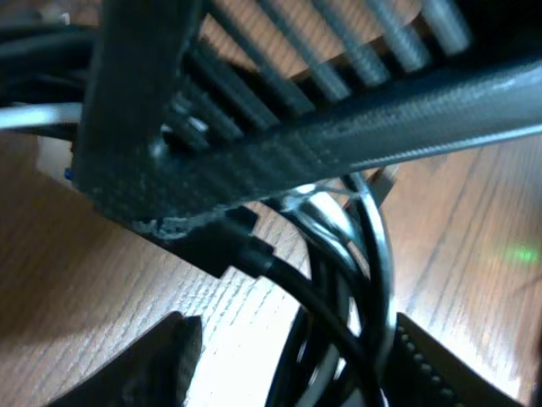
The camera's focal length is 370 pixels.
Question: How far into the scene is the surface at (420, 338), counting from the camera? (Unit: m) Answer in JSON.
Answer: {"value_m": 0.078}

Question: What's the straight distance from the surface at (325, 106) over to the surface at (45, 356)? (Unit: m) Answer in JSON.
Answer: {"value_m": 0.150}

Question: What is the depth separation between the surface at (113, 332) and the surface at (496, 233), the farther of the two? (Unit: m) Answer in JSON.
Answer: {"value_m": 0.105}

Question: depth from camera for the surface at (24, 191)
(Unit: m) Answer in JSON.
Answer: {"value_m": 0.143}

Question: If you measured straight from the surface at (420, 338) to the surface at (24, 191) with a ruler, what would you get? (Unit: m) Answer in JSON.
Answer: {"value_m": 0.146}

